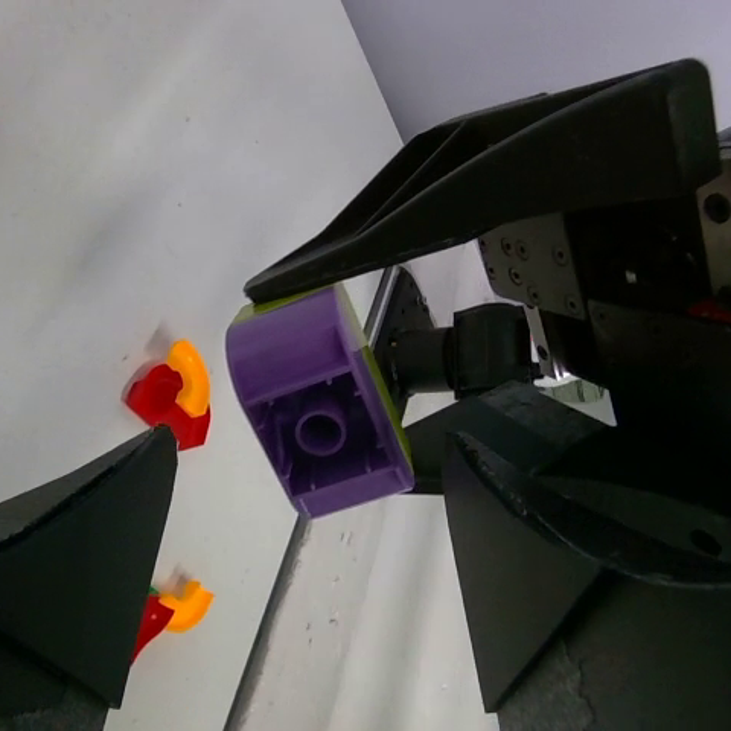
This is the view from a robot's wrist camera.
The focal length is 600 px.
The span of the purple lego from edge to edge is 3.4 cm.
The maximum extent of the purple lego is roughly 5.9 cm.
